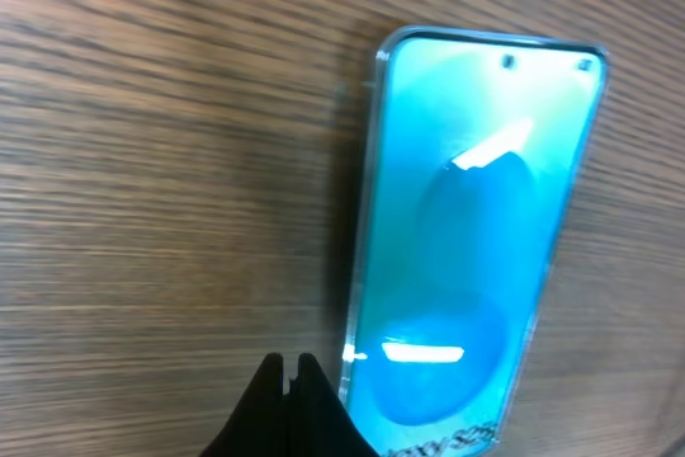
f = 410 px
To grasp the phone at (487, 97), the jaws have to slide right.
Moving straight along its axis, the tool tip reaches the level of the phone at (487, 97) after 3.4cm.
